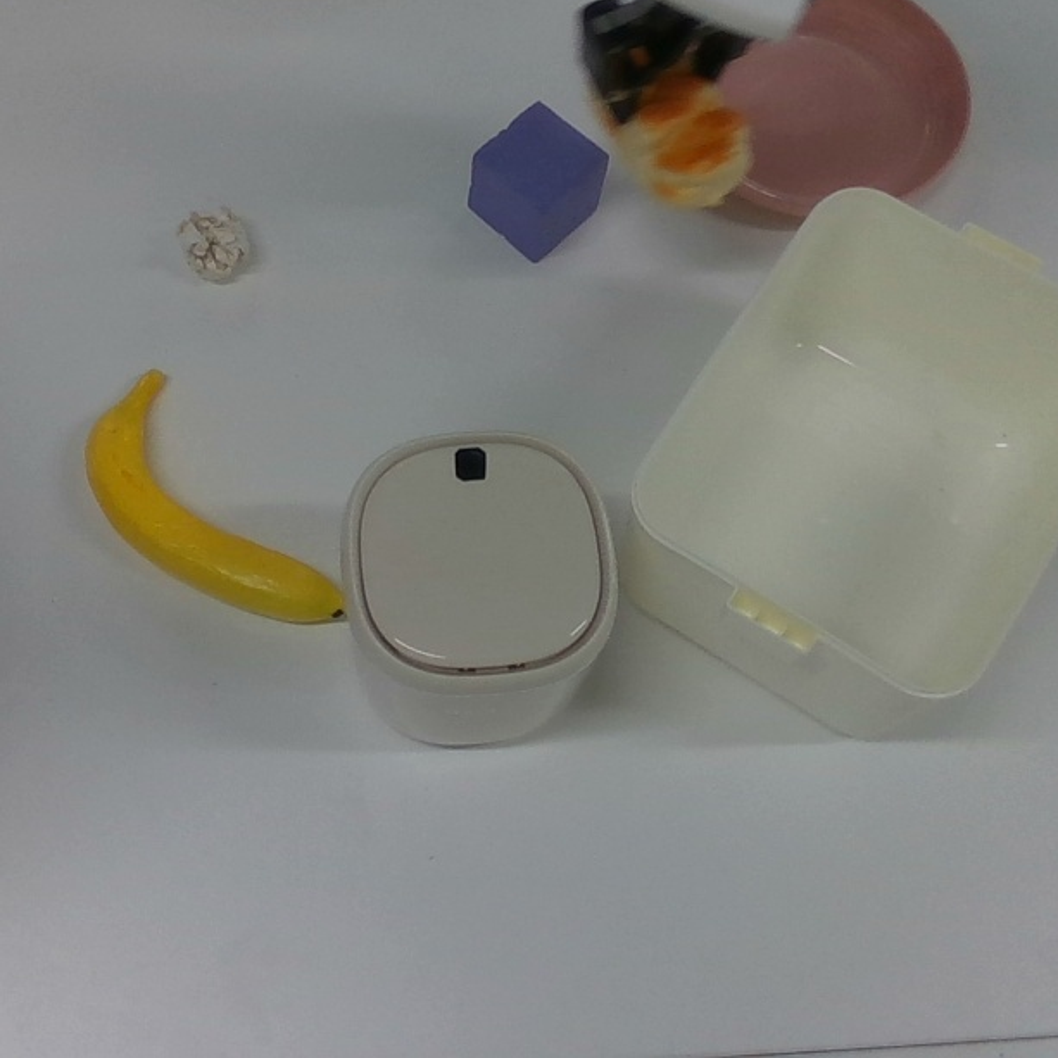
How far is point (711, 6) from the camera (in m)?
0.656
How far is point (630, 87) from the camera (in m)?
0.814
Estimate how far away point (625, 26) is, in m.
0.763
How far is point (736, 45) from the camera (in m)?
0.811
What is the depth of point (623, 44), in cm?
76.7
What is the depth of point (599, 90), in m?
0.801
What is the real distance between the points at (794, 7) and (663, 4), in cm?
11.2
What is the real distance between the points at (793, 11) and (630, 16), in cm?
12.4
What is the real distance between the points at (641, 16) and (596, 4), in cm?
2.3
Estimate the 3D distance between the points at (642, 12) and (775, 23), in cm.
11.8
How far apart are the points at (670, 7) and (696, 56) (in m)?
0.113
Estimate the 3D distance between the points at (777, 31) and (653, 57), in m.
0.138
